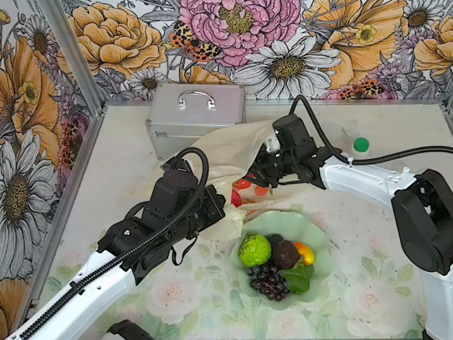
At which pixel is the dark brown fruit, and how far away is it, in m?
(286, 255), 0.810 m
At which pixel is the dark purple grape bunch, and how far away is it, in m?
(265, 279), 0.795 m
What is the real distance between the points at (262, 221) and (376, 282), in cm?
30.1
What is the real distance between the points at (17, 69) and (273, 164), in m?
0.643
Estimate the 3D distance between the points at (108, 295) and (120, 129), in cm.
76.0
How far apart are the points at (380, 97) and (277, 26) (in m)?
0.463
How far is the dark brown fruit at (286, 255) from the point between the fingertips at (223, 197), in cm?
18.9
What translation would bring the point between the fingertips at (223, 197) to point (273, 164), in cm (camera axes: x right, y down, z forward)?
10.7, -6.8, 3.6
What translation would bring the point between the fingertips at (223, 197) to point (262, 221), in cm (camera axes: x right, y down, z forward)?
8.3, 7.7, 12.2
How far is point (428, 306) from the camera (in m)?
0.638
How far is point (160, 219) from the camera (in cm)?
57.3
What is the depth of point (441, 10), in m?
1.039
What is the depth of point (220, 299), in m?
0.837
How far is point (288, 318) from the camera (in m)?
0.809
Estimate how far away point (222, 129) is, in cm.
97.2
